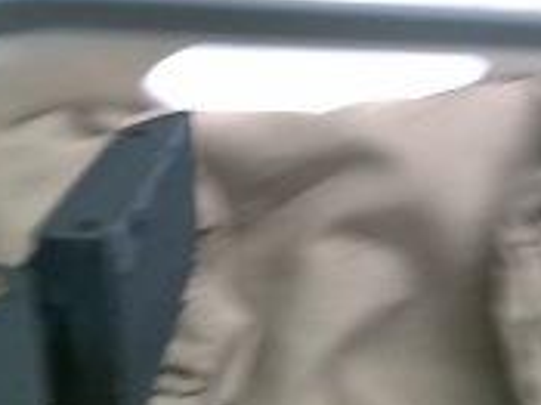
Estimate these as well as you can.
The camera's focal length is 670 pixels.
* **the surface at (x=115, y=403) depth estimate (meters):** 0.074
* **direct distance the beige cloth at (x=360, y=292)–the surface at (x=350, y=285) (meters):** 0.003
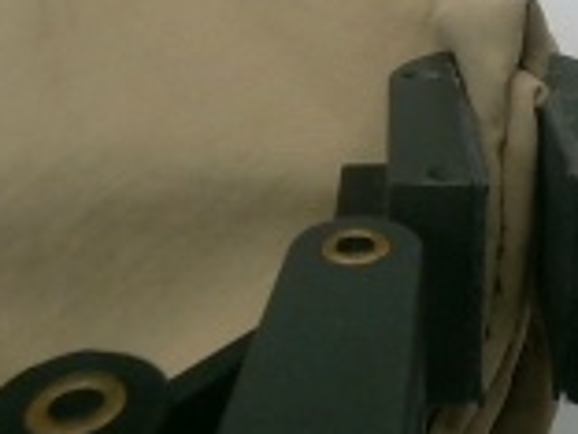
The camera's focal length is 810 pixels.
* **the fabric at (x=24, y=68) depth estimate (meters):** 0.158
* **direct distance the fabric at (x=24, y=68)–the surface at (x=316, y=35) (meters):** 0.055
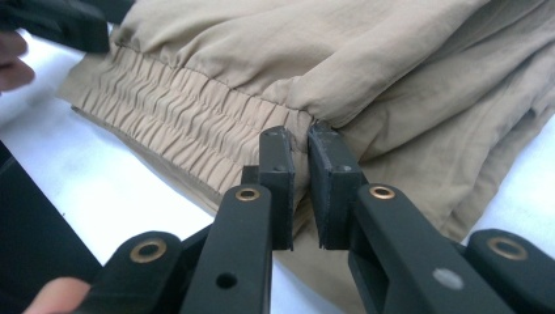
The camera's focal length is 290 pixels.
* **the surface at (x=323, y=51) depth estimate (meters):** 0.120
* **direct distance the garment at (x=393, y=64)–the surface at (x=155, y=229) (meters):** 0.144
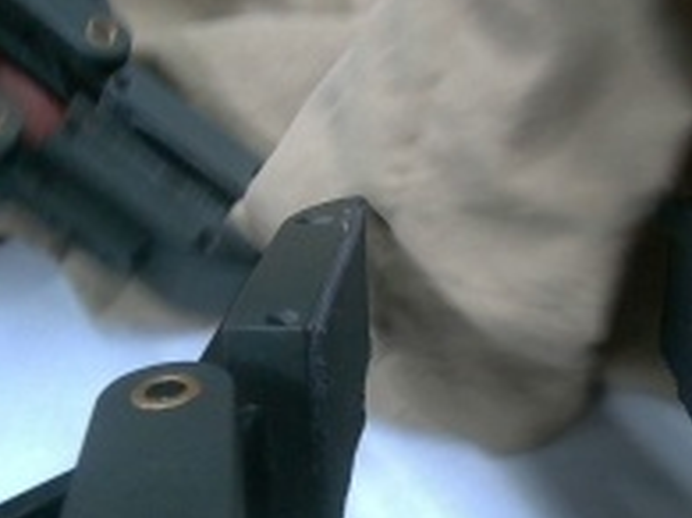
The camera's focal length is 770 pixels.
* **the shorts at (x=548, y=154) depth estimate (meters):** 0.095
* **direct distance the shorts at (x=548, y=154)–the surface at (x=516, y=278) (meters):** 0.016
